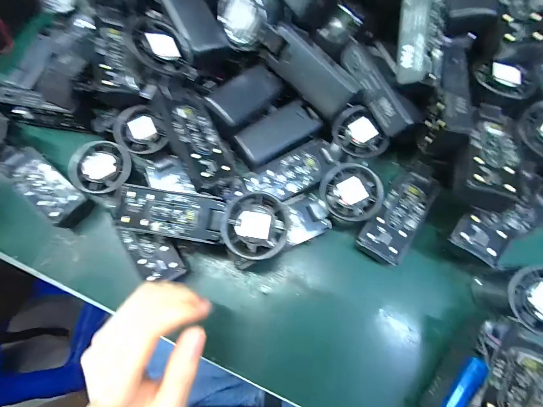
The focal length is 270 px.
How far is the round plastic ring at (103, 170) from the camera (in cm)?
29.1
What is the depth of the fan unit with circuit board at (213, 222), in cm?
24.4
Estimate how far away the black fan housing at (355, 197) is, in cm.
27.7
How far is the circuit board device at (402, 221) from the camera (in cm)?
28.5
